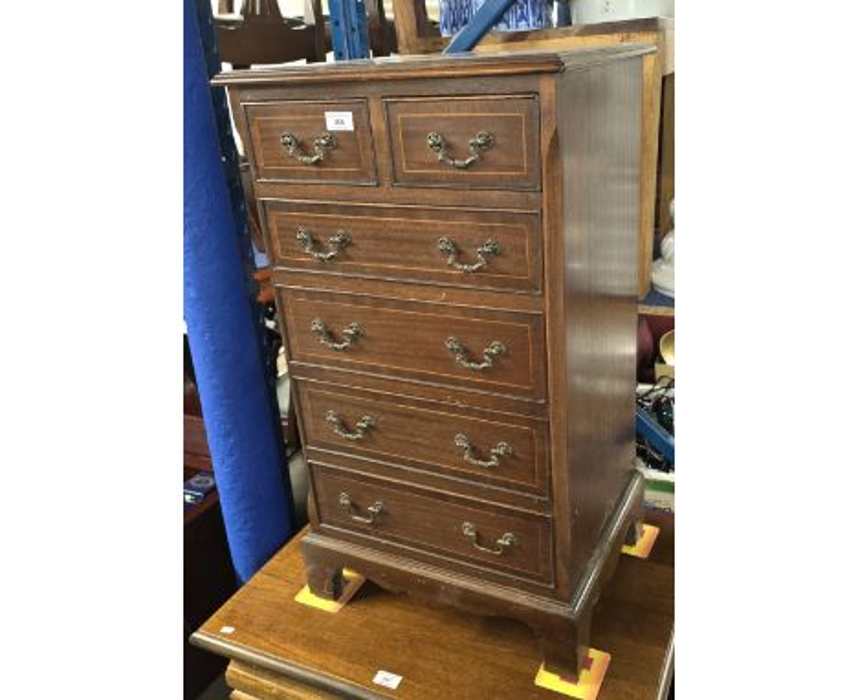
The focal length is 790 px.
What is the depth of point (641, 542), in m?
1.429
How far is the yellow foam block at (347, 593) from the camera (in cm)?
135.7
